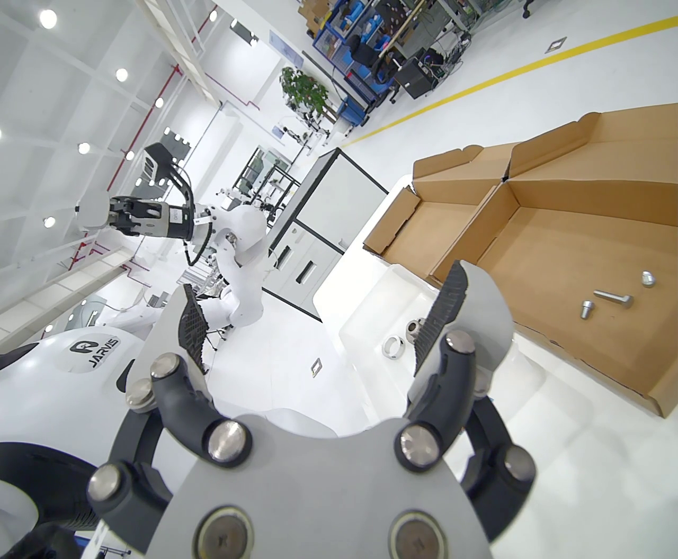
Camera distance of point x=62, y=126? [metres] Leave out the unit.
3.253
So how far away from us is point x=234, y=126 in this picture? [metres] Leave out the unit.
5.253
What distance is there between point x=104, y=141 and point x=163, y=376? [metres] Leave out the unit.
5.995
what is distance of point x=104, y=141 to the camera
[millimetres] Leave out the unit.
4151
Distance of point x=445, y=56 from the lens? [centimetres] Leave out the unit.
327.7
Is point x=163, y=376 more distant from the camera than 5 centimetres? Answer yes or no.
Yes.
